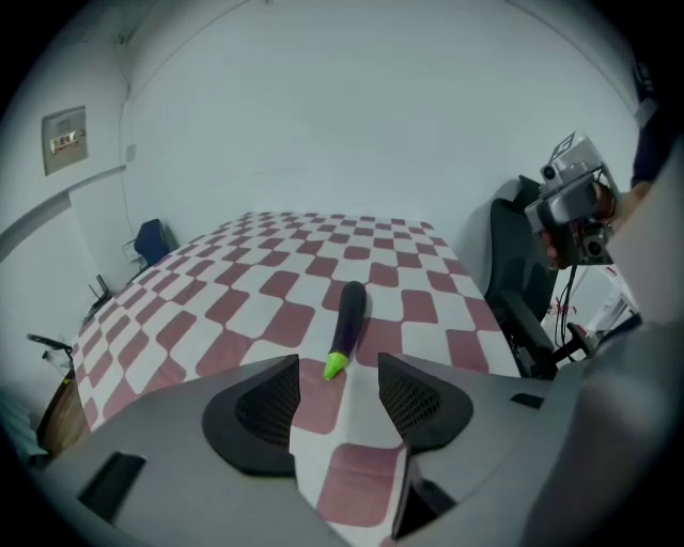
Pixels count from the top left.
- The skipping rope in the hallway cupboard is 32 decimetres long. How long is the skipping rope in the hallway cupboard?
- 32 decimetres
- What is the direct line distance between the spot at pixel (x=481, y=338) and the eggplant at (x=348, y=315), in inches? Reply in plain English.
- My estimate is 9.1 inches.
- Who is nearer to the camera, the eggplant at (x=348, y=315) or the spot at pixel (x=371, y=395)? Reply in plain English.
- the spot at pixel (x=371, y=395)
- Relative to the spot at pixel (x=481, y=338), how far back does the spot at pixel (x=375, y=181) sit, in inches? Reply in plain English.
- The spot at pixel (x=375, y=181) sits 17.6 inches further back.
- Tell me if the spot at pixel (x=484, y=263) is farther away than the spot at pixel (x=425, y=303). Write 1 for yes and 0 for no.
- 1
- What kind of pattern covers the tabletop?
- It has a checkered pattern of reddish-pink and white squares.
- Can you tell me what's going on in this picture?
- A gripper with two black fingers is facing a dark purple eggplant with a green end on a checkered table, with chairs and a pale wall in the background.
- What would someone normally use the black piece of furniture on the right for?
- Sitting on
